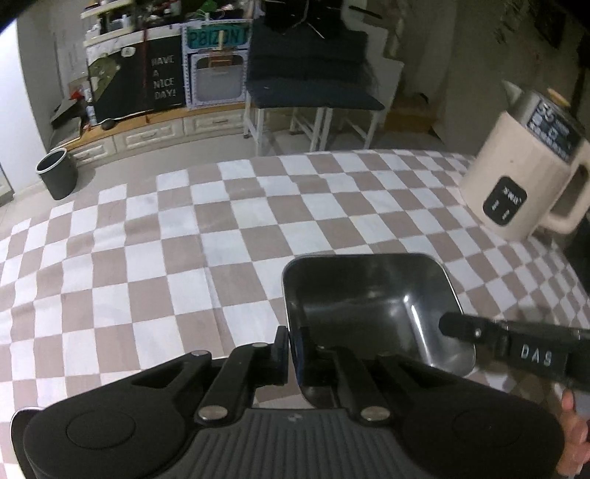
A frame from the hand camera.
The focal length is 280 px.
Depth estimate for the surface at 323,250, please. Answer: From where the picture was taken, the surface at 323,250 is about 23.6 cm away.
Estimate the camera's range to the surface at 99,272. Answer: Looking through the camera, the surface at 99,272 is about 19.3 cm away.
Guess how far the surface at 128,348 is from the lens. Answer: Relative to the camera, the surface at 128,348 sits at a depth of 16.4 cm.
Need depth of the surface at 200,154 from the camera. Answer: The depth of the surface at 200,154 is 141.6 cm.
